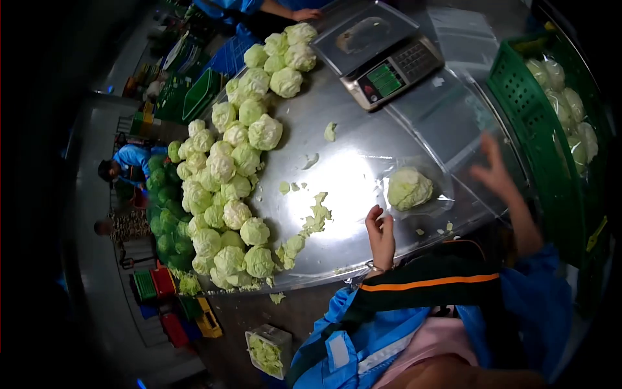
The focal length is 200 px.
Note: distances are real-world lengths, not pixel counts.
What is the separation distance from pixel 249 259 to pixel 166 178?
1.08 meters

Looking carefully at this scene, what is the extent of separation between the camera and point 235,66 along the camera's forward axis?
2354mm

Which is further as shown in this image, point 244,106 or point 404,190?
point 244,106

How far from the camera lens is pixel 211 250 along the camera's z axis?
26.84 inches

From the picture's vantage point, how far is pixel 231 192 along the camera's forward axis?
0.78 meters

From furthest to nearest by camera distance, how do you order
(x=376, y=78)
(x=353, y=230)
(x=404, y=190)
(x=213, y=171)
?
1. (x=213, y=171)
2. (x=353, y=230)
3. (x=376, y=78)
4. (x=404, y=190)

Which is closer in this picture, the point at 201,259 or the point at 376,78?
the point at 376,78

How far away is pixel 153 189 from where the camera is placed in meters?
1.16

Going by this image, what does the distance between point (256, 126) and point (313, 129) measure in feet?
0.69

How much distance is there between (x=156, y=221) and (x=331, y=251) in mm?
1189

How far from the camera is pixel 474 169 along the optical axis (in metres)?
0.30

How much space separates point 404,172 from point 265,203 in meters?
0.57

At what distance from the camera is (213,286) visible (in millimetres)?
1107

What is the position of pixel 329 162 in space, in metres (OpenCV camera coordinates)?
(0.040, -0.089, 0.679)

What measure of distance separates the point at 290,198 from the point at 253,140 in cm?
26.5

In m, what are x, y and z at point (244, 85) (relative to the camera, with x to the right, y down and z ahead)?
(-0.281, -0.395, 0.655)

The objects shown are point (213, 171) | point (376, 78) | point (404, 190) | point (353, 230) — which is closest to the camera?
point (404, 190)

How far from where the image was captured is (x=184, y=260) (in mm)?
1133

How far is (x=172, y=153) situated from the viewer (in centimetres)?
117.2

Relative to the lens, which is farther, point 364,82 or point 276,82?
point 276,82

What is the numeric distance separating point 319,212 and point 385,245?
340 millimetres

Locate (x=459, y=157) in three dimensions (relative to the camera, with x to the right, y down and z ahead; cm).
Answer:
(41.1, -9.1, 46.8)

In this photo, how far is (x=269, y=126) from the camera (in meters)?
0.70
